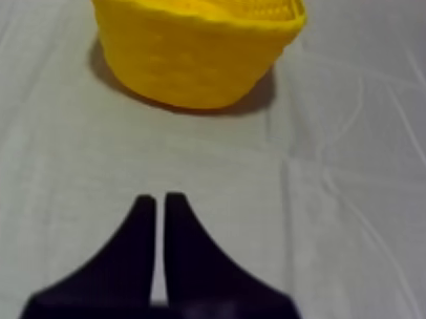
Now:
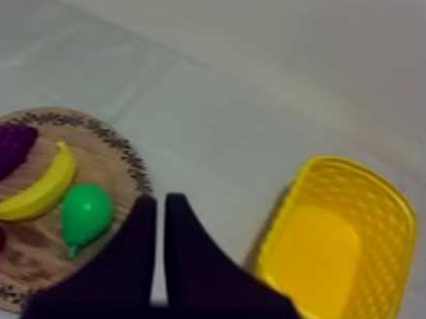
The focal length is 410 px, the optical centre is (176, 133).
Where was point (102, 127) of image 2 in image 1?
out of view
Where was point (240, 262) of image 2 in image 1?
[87, 52]
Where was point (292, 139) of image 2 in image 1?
out of view
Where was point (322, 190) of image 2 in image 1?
out of view
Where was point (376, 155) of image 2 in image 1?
out of view
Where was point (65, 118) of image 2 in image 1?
out of view
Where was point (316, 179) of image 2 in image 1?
out of view
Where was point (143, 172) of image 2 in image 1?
out of view
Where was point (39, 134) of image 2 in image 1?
out of view
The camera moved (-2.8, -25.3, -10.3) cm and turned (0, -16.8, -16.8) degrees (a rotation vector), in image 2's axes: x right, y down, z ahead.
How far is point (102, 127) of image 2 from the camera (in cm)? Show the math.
Match in image 1: out of view, so can't triangulate
Depth by eye ≈ 58.7 cm
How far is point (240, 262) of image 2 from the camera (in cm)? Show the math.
Match in image 1: (87, 52)
Lens distortion: too large to triangulate
Depth by eye ≈ 50.3 cm
